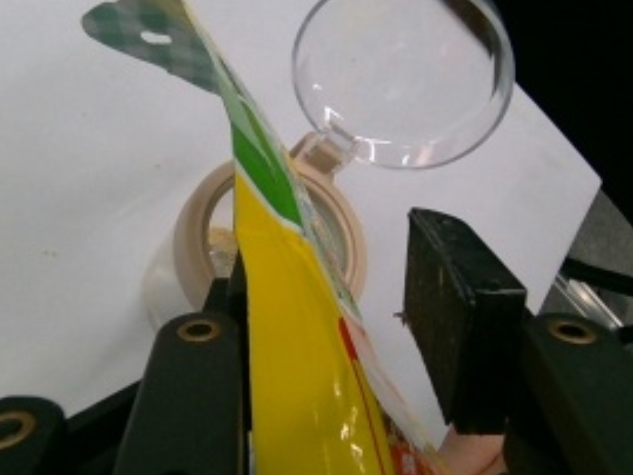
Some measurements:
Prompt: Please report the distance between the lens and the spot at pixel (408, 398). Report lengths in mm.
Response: 315 mm

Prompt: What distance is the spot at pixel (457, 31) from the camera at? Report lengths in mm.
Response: 172 mm

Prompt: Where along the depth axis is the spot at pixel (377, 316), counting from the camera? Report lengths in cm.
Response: 32.5 cm

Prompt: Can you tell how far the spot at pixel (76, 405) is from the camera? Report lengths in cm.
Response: 23.3 cm

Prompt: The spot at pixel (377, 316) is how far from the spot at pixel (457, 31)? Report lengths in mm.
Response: 194 mm

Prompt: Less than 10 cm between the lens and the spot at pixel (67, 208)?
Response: No

